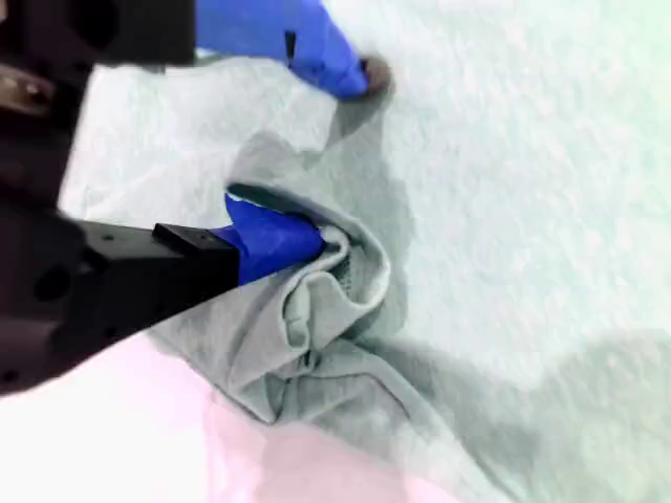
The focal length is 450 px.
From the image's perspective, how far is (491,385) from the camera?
125mm

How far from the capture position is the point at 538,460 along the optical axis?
0.118 metres

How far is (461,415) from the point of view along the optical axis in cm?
12.9

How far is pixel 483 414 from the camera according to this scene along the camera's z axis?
126 millimetres

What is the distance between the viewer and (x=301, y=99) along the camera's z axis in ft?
0.530

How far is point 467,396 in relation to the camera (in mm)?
128

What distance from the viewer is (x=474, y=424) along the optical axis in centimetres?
12.7
